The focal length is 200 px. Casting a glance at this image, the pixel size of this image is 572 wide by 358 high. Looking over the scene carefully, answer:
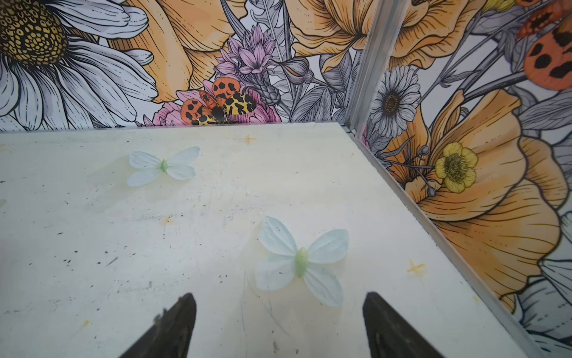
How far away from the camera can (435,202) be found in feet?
1.05

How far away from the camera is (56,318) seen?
0.532 feet

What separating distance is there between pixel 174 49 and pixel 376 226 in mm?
418

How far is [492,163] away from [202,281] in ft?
1.16

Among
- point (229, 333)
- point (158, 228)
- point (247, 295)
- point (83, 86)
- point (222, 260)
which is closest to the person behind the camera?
point (229, 333)

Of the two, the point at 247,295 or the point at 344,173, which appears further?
the point at 344,173

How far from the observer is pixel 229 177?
0.29 metres

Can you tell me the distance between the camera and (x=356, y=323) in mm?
174

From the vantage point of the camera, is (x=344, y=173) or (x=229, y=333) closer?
(x=229, y=333)

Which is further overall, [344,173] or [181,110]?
[181,110]

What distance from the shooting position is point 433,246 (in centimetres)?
23.6

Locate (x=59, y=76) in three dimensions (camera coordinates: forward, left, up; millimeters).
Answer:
(336, 373, 171)

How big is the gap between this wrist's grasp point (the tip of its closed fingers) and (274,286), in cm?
10.4

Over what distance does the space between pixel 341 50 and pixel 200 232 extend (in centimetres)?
41.7

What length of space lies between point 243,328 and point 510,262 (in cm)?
31.0

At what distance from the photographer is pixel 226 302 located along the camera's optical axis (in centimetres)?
17.8

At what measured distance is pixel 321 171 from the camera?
315 millimetres

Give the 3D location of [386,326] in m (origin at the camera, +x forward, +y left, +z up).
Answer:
(0.073, -0.039, -0.048)

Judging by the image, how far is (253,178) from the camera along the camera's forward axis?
293mm

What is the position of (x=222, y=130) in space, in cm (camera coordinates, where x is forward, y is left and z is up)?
(37.3, 11.0, 9.5)

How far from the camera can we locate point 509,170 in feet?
0.75

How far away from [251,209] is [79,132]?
341mm

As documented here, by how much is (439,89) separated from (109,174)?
1.618 feet

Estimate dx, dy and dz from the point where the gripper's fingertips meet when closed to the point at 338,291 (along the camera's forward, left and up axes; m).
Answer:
(0.097, -0.056, -0.044)

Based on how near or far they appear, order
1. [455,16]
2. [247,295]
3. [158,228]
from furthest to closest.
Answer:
[455,16], [158,228], [247,295]

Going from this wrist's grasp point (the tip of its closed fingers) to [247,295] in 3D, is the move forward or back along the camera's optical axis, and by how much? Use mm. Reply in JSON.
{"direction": "forward", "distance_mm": 90}

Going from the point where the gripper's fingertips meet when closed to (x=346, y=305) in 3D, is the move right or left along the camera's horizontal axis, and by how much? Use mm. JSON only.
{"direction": "right", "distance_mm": 61}
